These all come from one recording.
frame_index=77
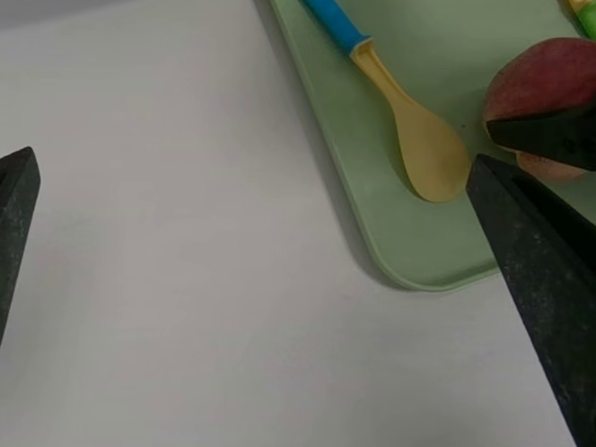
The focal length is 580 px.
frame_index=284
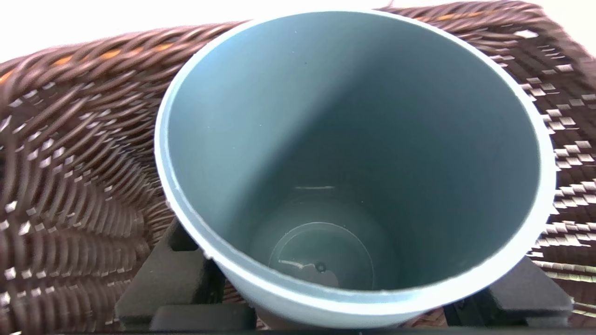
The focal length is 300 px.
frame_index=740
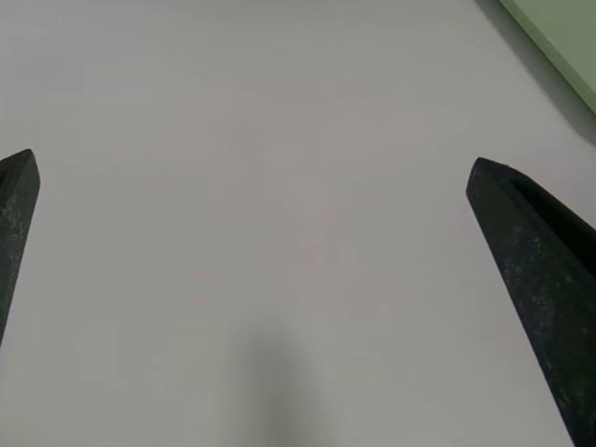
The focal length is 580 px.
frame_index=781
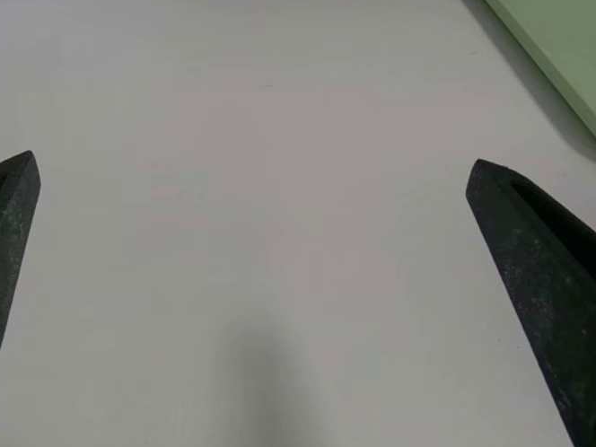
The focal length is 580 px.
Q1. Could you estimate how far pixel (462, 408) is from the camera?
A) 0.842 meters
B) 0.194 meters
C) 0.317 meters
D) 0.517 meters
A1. B) 0.194 meters

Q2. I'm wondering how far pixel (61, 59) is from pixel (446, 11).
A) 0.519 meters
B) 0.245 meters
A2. B) 0.245 meters

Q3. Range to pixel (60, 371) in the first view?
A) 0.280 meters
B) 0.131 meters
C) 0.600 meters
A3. A) 0.280 meters

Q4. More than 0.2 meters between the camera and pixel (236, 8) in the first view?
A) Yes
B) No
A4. A) Yes

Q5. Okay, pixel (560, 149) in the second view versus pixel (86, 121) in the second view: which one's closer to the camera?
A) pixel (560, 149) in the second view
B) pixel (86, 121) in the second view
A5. B) pixel (86, 121) in the second view

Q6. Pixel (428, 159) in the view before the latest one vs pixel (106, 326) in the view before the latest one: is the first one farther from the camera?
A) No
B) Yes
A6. B) Yes

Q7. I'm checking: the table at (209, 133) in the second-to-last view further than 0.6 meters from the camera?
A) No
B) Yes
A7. A) No

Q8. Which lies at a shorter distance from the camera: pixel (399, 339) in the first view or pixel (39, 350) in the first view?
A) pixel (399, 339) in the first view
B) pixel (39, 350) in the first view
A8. B) pixel (39, 350) in the first view

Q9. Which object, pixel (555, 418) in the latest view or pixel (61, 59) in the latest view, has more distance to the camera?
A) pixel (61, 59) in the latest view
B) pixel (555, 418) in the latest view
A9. A) pixel (61, 59) in the latest view

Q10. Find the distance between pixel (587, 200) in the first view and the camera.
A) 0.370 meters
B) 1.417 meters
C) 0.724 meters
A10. A) 0.370 meters

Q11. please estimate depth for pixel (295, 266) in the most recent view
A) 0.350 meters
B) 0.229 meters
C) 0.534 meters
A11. B) 0.229 meters

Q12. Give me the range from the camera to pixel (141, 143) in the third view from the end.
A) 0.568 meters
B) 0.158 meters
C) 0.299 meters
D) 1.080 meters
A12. B) 0.158 meters

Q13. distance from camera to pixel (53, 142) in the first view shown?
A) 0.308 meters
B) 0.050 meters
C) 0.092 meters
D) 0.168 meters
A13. A) 0.308 meters

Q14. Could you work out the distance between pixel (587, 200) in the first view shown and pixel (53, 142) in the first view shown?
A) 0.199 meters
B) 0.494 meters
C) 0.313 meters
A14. C) 0.313 meters

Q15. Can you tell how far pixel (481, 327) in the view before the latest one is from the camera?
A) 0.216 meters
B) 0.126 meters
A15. A) 0.216 meters

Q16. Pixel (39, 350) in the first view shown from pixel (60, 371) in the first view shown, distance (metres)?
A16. 0.015 meters.

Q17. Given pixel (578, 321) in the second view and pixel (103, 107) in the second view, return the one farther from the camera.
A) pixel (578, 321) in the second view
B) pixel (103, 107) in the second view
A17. A) pixel (578, 321) in the second view

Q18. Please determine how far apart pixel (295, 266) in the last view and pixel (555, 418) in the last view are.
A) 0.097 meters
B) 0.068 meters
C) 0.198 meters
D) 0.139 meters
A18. A) 0.097 meters

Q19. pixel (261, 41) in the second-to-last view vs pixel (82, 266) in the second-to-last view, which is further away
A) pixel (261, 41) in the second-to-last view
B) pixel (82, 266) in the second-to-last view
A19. A) pixel (261, 41) in the second-to-last view

